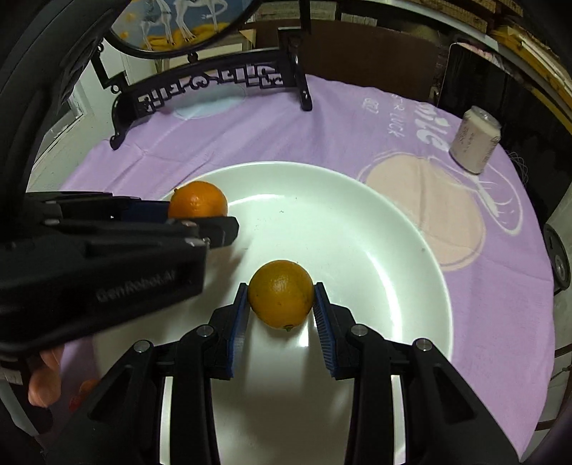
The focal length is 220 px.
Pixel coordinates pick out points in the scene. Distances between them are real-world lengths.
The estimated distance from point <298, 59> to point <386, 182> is 255 mm.
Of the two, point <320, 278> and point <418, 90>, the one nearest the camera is point <320, 278>.
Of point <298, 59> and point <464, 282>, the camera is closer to point <464, 282>.
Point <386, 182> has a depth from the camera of 214 mm.
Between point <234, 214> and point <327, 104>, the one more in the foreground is point <234, 214>.
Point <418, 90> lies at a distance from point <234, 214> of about 989 mm.
